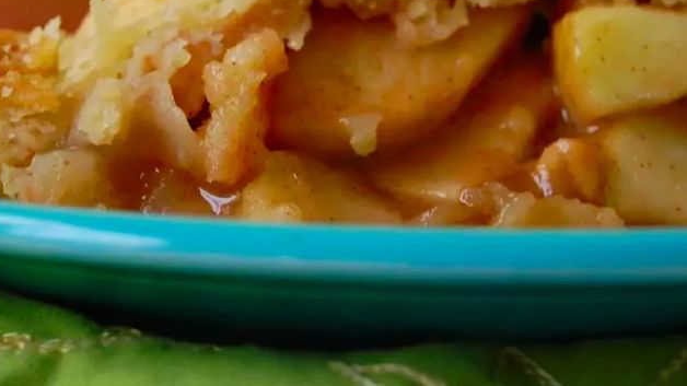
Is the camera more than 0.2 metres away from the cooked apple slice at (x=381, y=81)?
yep
